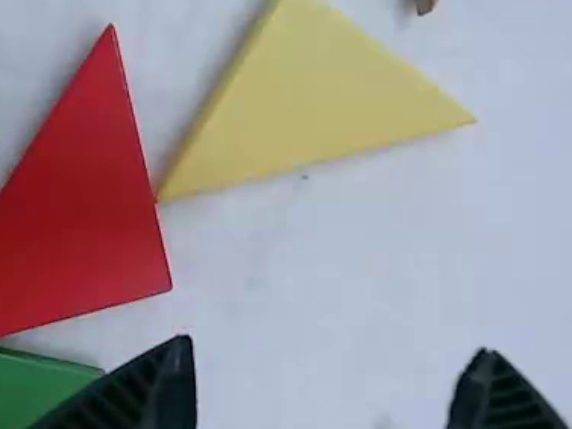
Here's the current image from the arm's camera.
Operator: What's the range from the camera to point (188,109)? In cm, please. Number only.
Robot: 17.9
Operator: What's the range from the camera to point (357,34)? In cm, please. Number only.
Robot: 18.8
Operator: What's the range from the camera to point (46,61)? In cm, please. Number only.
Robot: 16.6
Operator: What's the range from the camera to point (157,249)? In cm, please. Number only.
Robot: 17.0
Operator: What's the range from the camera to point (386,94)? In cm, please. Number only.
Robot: 19.2
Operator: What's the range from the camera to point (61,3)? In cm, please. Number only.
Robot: 16.6
